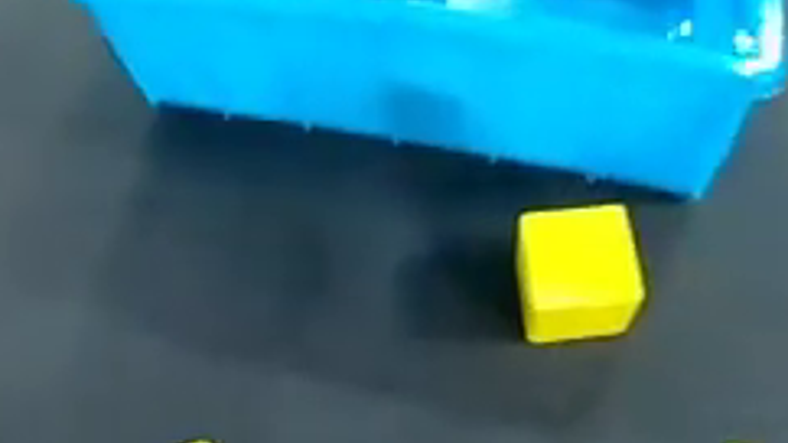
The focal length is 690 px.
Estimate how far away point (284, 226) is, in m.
0.232
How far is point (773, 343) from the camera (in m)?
0.205
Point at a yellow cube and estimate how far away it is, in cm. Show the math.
Position in the image: (581, 271)
Endpoints: (518, 280), (638, 267)
Apparent size = √((638 − 518)² + (280 − 267)²) = 121 px
Physical size ≈ 3.4 cm
Distance from the camera = focal length × physical size ÷ apparent size = 690 × 3.4 ÷ 121 = 19.4 cm
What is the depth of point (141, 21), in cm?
20.6
